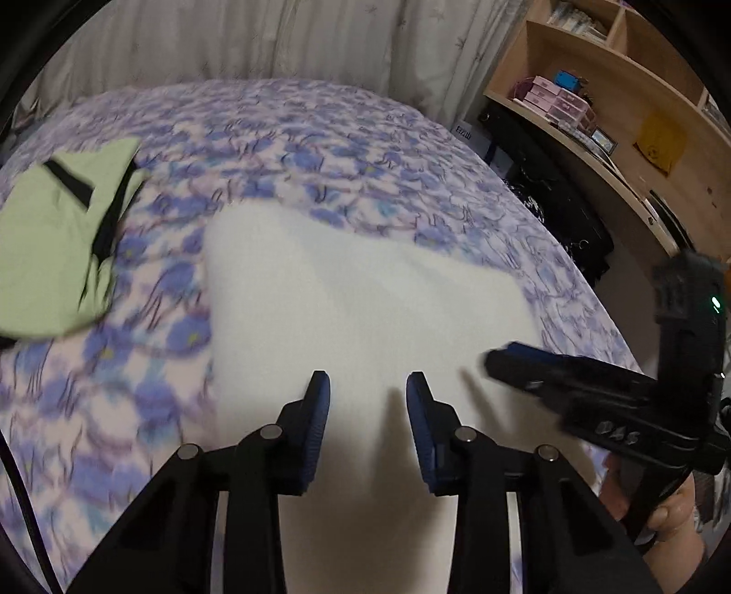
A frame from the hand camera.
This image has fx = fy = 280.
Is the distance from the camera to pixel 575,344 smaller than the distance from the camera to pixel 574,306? Yep
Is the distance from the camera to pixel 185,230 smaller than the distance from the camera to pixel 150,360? Nope
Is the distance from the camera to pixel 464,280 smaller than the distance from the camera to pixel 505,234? Yep
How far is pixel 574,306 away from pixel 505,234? 198 millimeters
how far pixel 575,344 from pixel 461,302 292 millimeters
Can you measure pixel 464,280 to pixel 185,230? 297 millimeters
